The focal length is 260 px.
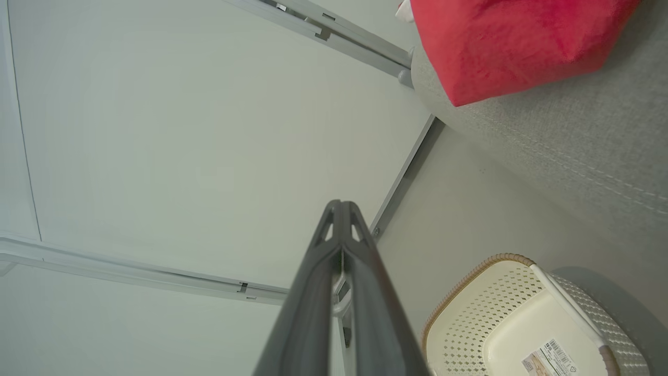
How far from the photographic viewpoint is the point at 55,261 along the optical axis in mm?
852

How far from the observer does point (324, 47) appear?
2.305ft

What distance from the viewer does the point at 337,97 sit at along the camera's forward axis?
0.77m

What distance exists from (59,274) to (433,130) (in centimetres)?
138.0

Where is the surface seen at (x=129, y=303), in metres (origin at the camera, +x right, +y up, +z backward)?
(-0.681, -0.384, -0.825)

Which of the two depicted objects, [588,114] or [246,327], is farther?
[246,327]

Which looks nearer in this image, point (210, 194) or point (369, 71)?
point (369, 71)

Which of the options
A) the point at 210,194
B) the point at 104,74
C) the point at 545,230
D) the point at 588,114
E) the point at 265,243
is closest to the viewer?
the point at 588,114

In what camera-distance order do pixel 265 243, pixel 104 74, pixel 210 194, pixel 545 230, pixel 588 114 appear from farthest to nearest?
pixel 265 243 → pixel 210 194 → pixel 104 74 → pixel 545 230 → pixel 588 114

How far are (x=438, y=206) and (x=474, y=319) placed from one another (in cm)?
36.2

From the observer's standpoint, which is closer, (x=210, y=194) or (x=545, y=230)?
(x=545, y=230)

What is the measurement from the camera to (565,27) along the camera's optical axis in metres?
0.14

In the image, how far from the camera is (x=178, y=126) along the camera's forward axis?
0.76 m

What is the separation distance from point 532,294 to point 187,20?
97.9 cm

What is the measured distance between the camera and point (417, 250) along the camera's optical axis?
82.2cm

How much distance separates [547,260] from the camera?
0.46 metres

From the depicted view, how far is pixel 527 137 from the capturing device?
0.22 meters

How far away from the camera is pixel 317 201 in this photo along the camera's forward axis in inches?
36.87

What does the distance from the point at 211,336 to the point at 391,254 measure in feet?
2.22

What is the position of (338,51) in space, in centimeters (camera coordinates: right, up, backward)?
(1.4, 38.4, -71.1)

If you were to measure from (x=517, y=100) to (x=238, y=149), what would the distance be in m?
0.76

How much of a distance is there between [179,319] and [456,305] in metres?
0.86

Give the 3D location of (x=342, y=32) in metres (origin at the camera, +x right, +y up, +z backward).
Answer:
(0.025, 0.426, -0.691)
